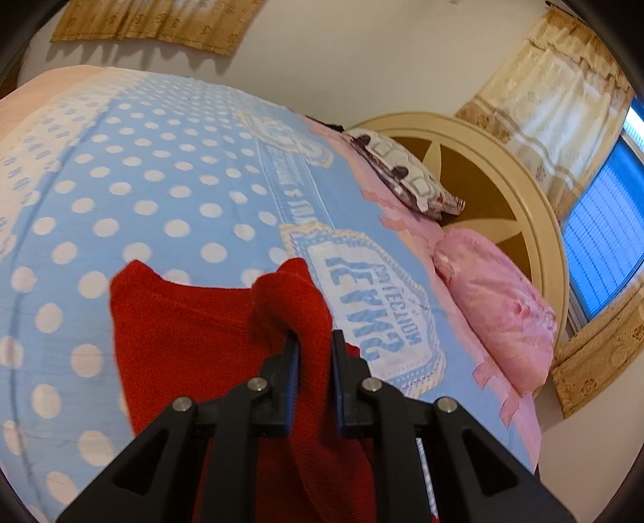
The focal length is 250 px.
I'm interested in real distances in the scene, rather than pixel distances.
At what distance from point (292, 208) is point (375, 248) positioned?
0.636 ft

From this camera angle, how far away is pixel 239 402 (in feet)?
0.215

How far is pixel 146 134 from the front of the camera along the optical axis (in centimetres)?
31.2

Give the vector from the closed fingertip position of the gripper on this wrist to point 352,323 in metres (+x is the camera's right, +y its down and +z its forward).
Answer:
(0.049, 0.030, 0.189)

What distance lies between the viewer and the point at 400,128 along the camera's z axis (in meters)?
1.227

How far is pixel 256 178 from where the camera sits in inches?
15.92

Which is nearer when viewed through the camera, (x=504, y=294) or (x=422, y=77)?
(x=504, y=294)

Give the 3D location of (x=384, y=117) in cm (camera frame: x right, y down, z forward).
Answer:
(44.6, -101.4, 131.2)

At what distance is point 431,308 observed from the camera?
0.482m

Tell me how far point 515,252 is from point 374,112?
49.81 inches

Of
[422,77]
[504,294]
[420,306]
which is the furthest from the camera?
[422,77]

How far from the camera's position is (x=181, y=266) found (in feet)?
0.740

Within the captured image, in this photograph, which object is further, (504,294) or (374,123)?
(374,123)

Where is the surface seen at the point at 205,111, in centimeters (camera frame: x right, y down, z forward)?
(-29.2, -43.3, 49.9)

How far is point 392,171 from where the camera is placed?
0.920 metres

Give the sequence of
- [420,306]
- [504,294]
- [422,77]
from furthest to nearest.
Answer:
[422,77]
[504,294]
[420,306]

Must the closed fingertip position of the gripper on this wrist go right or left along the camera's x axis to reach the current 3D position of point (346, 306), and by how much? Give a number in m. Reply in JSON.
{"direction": "right", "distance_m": 0.043}

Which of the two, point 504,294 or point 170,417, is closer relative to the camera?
point 170,417

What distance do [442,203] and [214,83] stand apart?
169.5 centimetres

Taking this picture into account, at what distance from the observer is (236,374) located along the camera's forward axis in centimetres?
15.2

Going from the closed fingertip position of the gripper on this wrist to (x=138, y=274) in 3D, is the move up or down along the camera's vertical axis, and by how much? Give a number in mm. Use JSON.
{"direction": "up", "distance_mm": 35}

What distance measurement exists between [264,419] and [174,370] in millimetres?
115

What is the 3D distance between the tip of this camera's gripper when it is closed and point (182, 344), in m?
0.099

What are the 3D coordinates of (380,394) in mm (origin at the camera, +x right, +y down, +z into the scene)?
(21, 38, 70)

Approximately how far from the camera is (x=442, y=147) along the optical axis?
1042 mm

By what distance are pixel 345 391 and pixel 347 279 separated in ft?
0.983

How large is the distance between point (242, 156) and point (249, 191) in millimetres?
122
